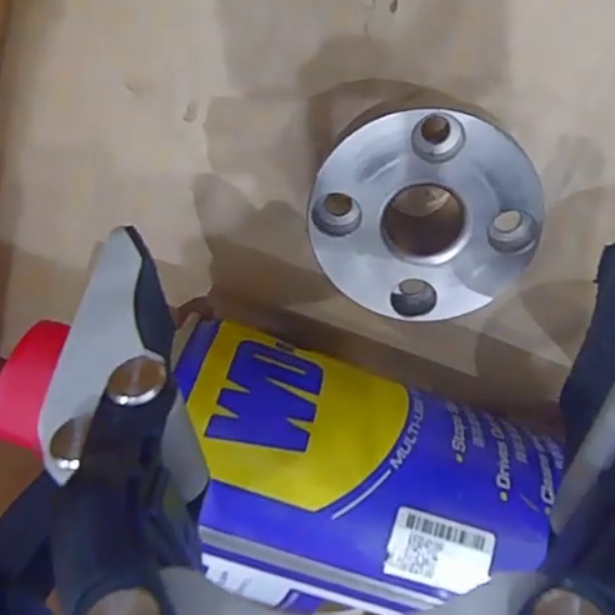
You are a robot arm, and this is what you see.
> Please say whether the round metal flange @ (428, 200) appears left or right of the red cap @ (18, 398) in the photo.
right
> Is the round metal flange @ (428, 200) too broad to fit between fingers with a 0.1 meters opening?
nope
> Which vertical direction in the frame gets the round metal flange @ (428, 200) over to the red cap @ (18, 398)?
down
